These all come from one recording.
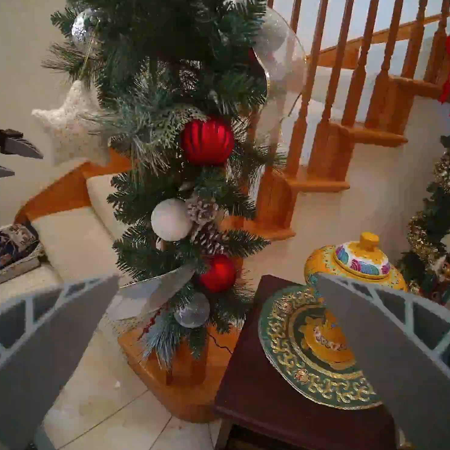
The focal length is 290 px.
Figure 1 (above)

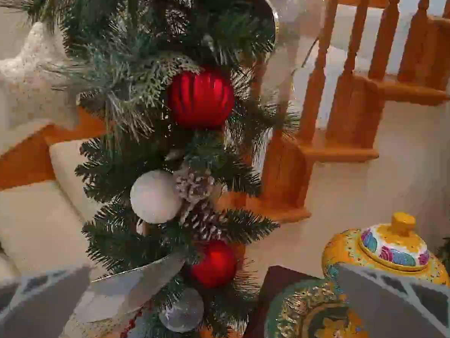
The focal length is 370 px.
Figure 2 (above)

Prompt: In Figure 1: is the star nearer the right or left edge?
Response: Left

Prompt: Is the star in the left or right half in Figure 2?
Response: Left

